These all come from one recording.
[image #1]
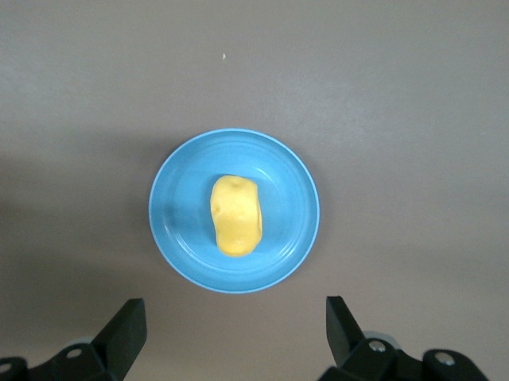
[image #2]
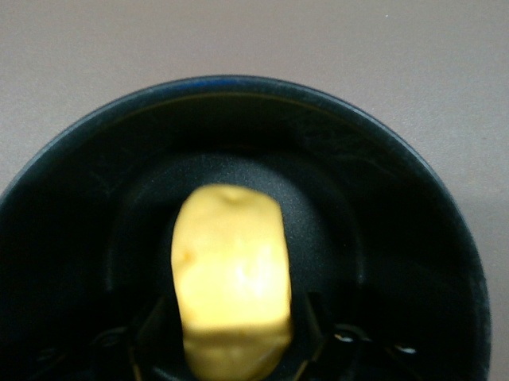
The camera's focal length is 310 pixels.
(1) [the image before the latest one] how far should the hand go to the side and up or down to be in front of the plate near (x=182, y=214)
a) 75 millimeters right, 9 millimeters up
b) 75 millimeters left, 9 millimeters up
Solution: b
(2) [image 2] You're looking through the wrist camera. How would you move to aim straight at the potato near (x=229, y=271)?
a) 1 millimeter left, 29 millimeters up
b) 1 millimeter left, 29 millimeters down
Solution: a
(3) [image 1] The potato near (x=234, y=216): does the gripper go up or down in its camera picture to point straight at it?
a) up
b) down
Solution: a
